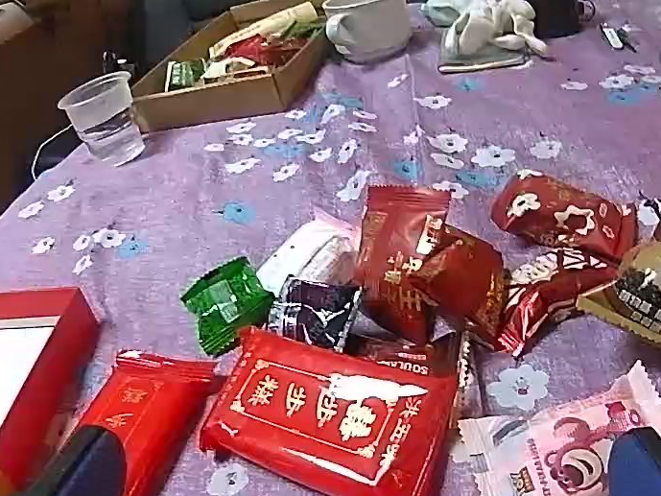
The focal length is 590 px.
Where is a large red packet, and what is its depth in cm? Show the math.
Position in the image: (356, 430)
Opposite edges: (309, 487), (363, 360)
Size in pixels = √((363 − 309)² + (487 − 360)²) = 138 px
Real size ≈ 5.3 cm
Depth = focal length × real size / size in pixels = 590 × 5.3 / 138 = 22.7 cm
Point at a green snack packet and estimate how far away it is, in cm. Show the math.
Position in the image: (228, 299)
Opposite edges: (196, 326), (259, 283)
Size in pixels = √((259 − 196)² + (326 − 283)²) = 76 px
Real size ≈ 4.0 cm
Depth = focal length × real size / size in pixels = 590 × 4.0 / 76 = 31.1 cm
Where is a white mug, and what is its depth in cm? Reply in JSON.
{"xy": [366, 18], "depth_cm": 54.1}
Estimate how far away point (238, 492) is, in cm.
22.2
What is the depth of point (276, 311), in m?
0.272
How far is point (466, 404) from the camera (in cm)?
22.6
